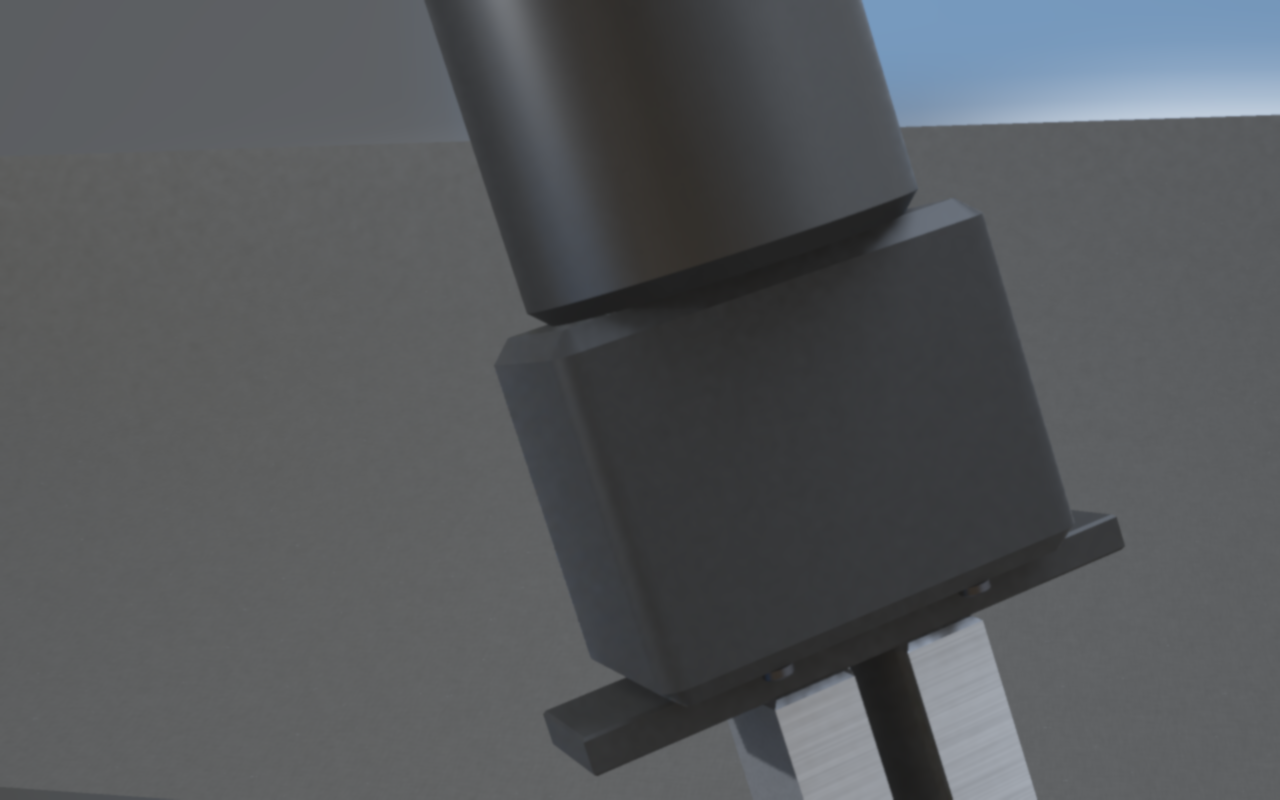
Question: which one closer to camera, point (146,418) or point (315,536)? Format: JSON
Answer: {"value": "point (315,536)"}

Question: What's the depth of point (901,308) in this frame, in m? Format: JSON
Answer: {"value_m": 0.24}

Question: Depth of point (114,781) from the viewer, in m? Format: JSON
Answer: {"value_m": 2.01}

